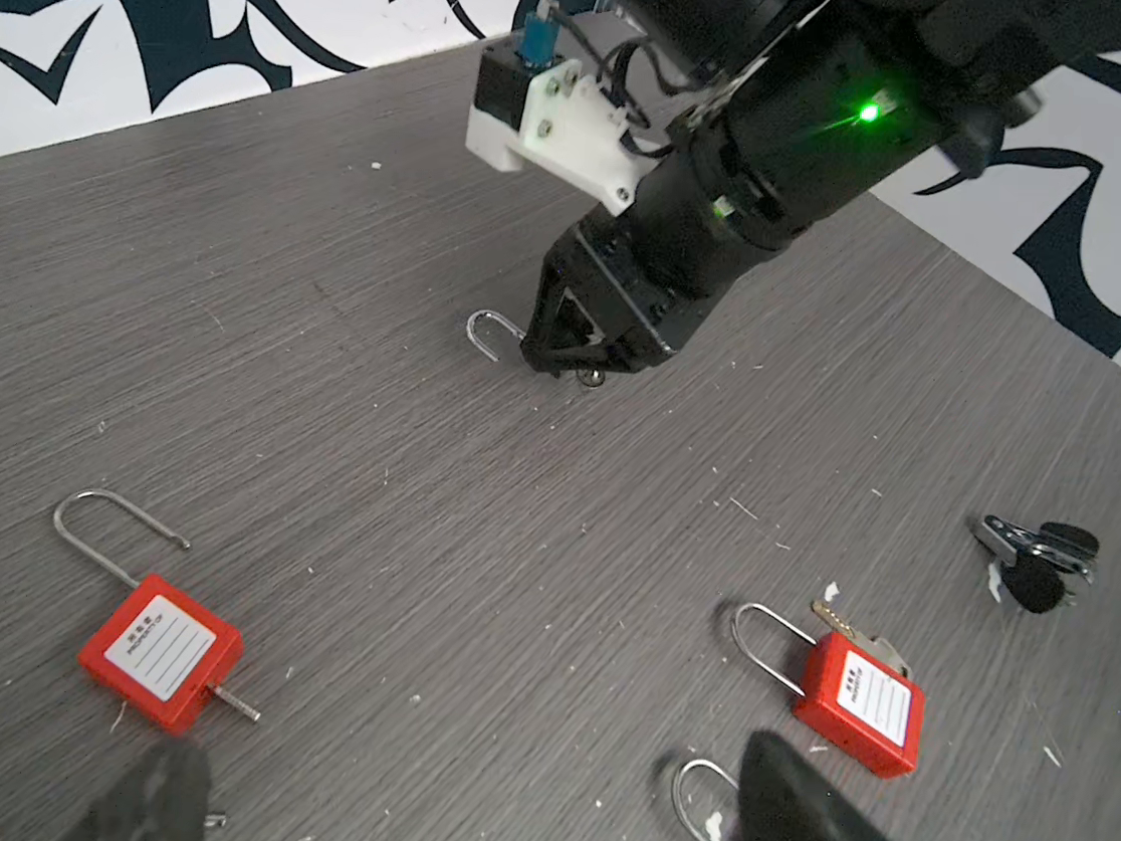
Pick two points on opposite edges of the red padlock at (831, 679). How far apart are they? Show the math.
True size ~ 4.2 cm
Opposite edges: (803, 722), (856, 644)
Apparent size = sqrt((856 - 803)**2 + (722 - 644)**2) = 94 px
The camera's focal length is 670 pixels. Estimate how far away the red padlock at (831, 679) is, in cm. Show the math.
Distance from the camera = focal length * true size / apparent size = 670 * 4.2 / 94 = 29.9 cm
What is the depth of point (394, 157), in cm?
51.4
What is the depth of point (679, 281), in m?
0.285
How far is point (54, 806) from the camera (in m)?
0.240
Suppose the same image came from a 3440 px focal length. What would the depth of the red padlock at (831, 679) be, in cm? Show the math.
Distance from the camera = focal length * true size / apparent size = 3440 * 4.2 / 94 = 153.7 cm
